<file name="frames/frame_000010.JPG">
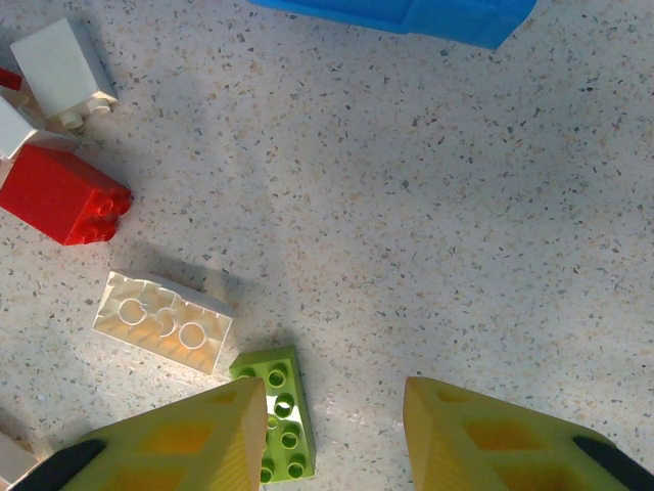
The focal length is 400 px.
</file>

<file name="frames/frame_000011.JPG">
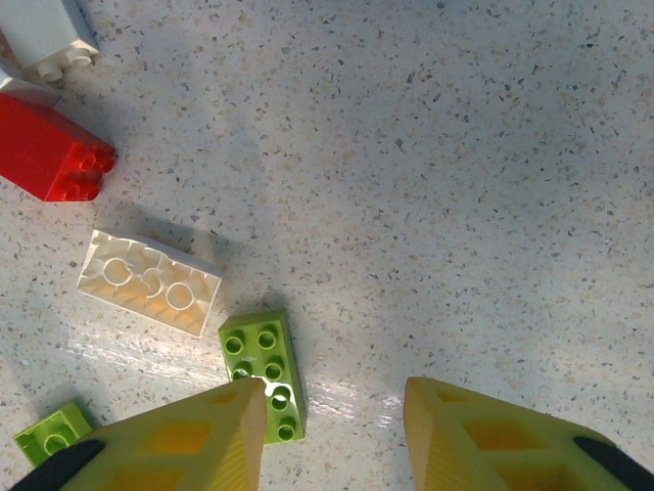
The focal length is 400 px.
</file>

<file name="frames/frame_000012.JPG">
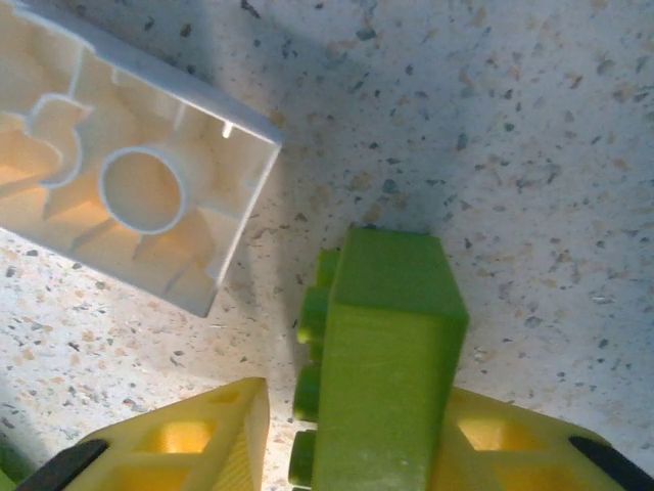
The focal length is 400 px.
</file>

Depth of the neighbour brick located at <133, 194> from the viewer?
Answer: 6.0 centimeters
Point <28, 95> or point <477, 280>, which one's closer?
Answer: point <28, 95>
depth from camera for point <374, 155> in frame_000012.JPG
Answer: 7.8 centimeters
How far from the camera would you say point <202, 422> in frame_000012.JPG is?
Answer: 7.0 centimeters
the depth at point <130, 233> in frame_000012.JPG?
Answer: 6.5 centimeters
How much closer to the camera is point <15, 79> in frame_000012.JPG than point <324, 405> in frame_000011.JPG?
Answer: 15.6 centimeters
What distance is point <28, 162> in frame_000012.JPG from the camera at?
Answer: 6.2 centimeters
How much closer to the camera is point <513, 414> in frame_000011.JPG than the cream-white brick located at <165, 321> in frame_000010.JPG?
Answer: 12.4 centimeters
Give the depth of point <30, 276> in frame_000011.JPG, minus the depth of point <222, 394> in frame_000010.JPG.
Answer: 13.0 centimeters
